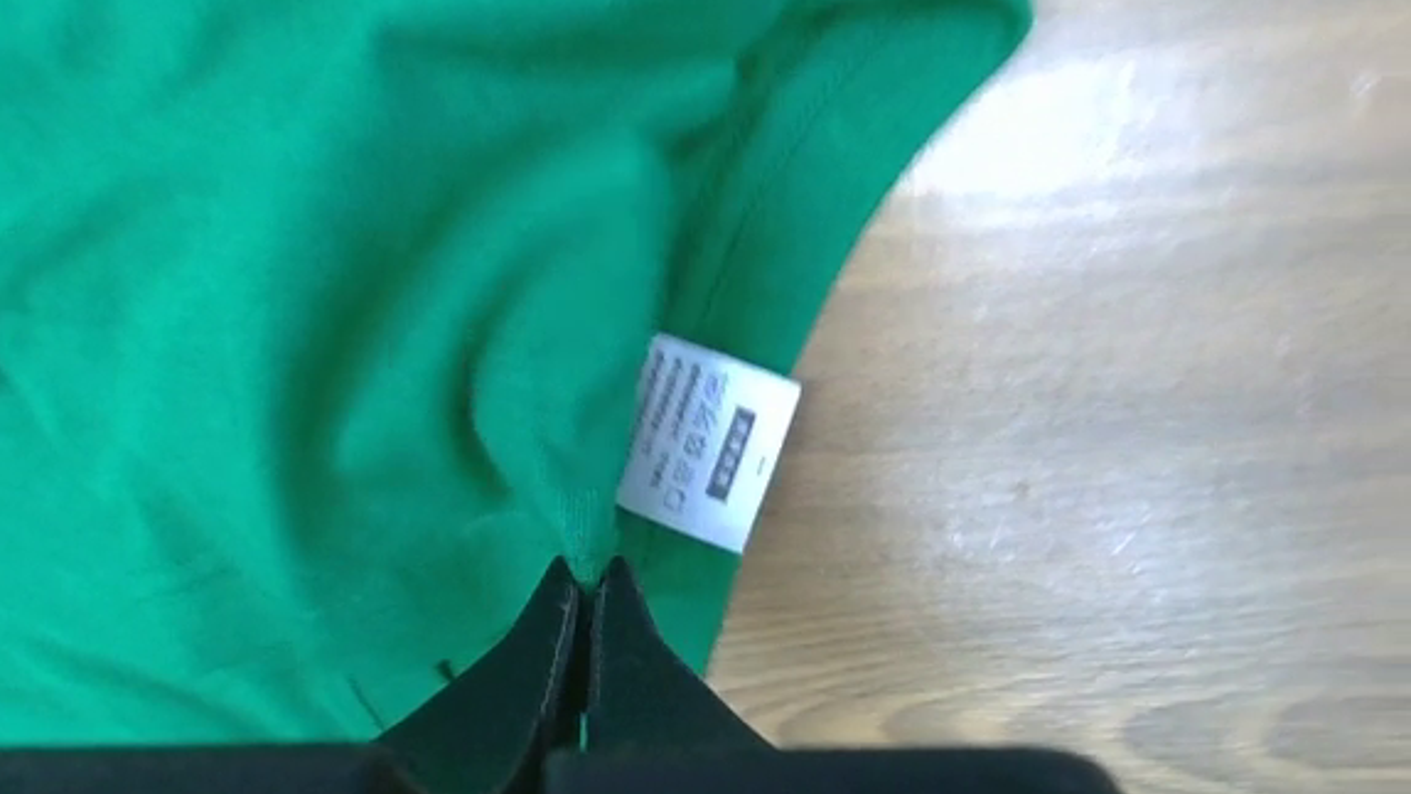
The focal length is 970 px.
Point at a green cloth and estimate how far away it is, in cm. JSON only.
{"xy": [288, 190], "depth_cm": 15.2}
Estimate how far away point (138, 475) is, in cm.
17.2
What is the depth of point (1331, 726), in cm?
16.5
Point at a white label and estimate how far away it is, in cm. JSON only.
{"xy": [714, 416], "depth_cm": 16.4}
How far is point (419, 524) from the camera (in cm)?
17.6
